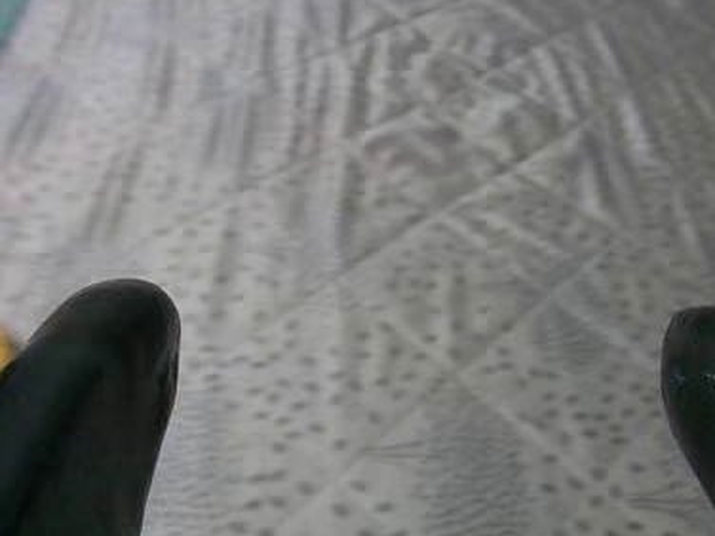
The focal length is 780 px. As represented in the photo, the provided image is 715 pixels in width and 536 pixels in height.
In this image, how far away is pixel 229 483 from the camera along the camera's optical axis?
0.390 meters

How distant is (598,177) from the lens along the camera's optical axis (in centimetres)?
61.0

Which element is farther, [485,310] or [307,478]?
[485,310]

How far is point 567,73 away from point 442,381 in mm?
386

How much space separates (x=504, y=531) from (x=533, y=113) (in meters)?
0.382

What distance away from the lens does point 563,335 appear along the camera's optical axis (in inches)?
19.28

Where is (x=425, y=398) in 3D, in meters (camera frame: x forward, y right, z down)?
(0.442, 0.039, 0.076)

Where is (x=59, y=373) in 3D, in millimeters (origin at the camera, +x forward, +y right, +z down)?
(74, -28, 10)

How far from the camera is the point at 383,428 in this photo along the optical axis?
0.425 metres

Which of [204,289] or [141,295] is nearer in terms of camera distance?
[141,295]

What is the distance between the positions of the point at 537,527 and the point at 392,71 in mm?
412

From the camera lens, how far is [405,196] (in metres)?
0.558

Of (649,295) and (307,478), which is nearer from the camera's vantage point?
(307,478)

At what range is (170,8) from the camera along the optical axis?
68.2cm

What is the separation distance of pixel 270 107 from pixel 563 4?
37.5 centimetres

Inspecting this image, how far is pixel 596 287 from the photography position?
1.720 ft

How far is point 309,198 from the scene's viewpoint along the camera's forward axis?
0.541m

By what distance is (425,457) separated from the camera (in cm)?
41.6

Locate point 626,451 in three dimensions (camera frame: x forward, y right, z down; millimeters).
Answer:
(438, 155, 106)

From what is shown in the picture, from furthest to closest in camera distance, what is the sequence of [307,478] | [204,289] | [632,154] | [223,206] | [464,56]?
[464,56] → [632,154] → [223,206] → [204,289] → [307,478]

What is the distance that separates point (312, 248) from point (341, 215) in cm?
3.9

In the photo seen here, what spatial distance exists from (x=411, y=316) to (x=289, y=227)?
104mm

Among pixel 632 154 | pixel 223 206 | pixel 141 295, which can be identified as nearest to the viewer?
pixel 141 295
